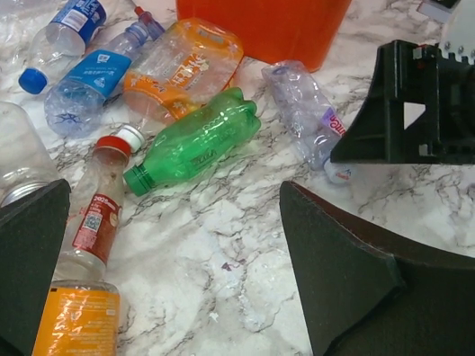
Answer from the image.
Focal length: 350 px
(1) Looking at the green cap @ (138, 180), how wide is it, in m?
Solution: 0.022 m
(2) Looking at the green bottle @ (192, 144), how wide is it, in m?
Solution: 0.059 m
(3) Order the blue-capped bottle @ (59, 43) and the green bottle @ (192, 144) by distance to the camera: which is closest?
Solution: The green bottle
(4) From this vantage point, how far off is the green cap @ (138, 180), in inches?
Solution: 14.4 in
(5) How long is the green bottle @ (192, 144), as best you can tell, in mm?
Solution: 159 mm
